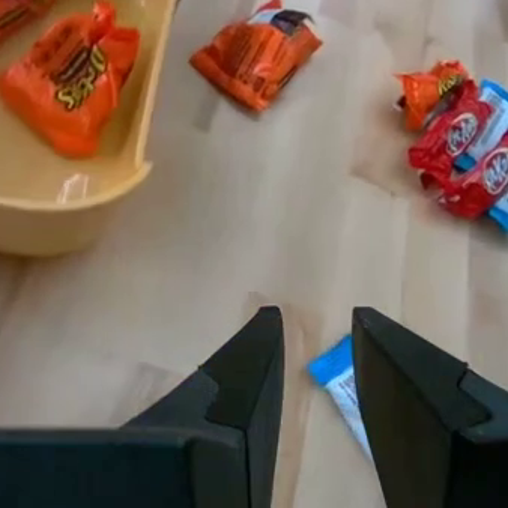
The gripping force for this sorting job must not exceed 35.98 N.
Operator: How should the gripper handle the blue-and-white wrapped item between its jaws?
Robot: Gently, to avoid crushing it.
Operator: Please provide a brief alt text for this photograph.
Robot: A black gripper is positioned over a wooden surface scattered with wrapped candies, beside a container holding more of them.
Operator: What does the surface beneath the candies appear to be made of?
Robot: The surface appears to be made of light-coloured wood.
Operator: Sideways adjustment for the blue-and-white bar at column 334, row 381?
Robot: 1.8 cm right.
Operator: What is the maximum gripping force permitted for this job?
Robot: 35.98 N
Operator: how far ahead of the gripper tips is the blue-and-white bar at column 334, row 381 along its axis
Robot: 10.0 cm.
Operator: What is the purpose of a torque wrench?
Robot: A torque wrench is used to tighten a fastener to a specified torque.
